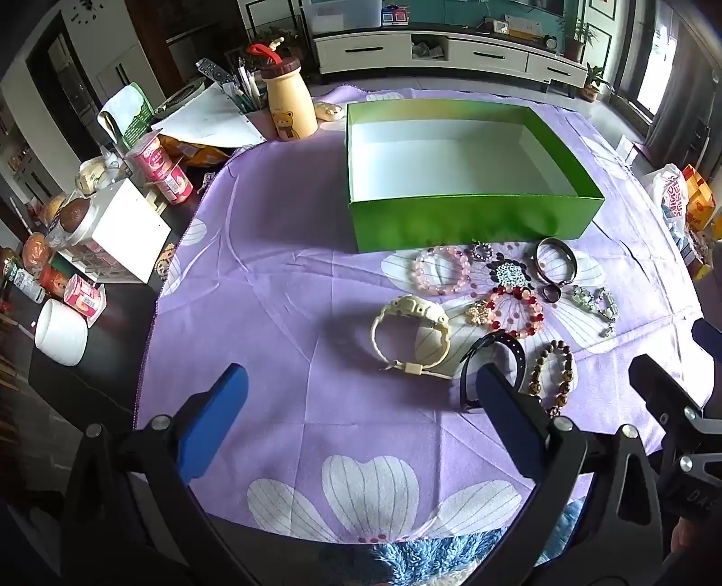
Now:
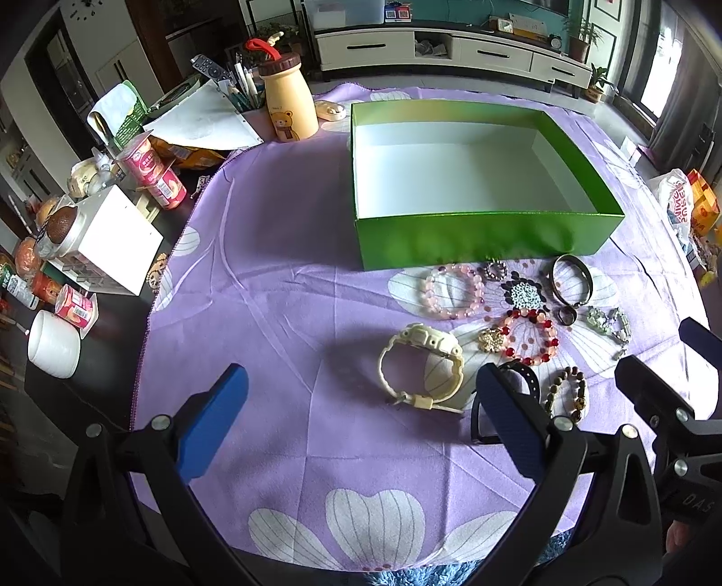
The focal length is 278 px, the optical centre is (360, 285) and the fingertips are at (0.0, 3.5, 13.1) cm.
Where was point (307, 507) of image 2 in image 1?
[304, 475]
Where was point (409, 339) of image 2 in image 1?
[398, 308]
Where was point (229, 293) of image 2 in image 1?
[234, 276]
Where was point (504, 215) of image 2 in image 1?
[488, 198]
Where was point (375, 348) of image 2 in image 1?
[368, 320]
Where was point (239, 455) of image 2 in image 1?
[241, 426]
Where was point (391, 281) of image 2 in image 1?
[384, 261]
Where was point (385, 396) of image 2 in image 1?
[378, 364]
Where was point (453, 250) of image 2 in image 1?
[441, 233]
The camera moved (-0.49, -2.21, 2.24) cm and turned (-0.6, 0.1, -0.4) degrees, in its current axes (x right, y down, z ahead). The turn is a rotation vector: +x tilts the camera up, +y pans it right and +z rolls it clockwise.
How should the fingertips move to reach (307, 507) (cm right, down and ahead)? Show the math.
Match in image 1: (304, 475)
Lens distortion: too large to triangulate
Estimated depth ≈ 16.4 cm
Right of the camera ≈ -4.3 cm
Down from the camera ≈ 17.5 cm
From the fingertips = (right, down, depth) - fingertips = (-4.3, 17.5, 16.4) - (0.0, 3.5, 13.1) = (-4.3, 14.0, 3.3) cm
Would the fingertips close on that exact spot? no
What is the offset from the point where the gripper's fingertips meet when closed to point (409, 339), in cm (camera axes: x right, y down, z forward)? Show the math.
Match in image 1: (398, 308)
Lens distortion: small
Corrected for the turn = (398, 308) rotated by (0.6, -0.1, 0.4) degrees = (397, 305)
Shift in y = 305 - 339 = -34 px
Pixels from centre = 305 - 285 = 20 px
Depth = (focal length × move down - pixels from centre × move ahead) / shift = (278 × (-2.21) - 20 × 2.24) / (-34) = (-614.38 - 44.8) / (-34) = -659.18 / (-34) = 19.4 cm
Right of the camera = (x - centre x) × depth / focal length = (409 - 360) × 19.4 / 278 = 3.4 cm
Down from the camera = (y - centre y) × depth / focal length = (339 - 285) × 19.4 / 278 = 3.8 cm
From the fingertips = (right, down, depth) - fingertips = (3.4, 3.8, 19.4) - (0.0, 3.5, 13.1) = (3.4, 0.3, 6.3) cm
Would the fingertips close on that exact spot? no
